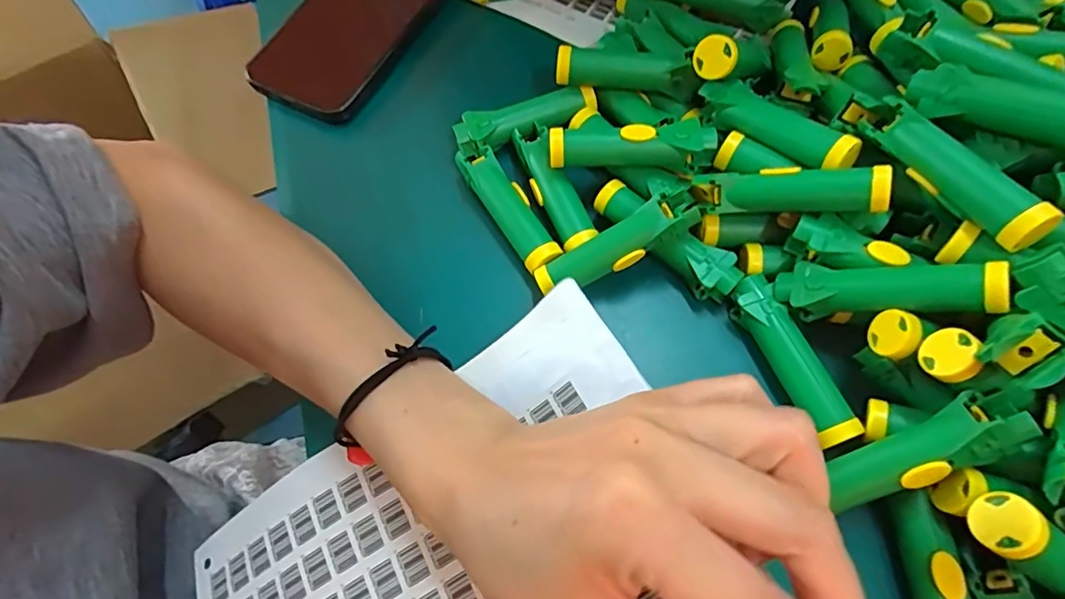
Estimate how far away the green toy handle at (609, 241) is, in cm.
26.2
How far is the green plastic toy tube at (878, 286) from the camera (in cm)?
23.0
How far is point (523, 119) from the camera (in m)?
0.30
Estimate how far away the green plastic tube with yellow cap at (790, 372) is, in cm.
24.7
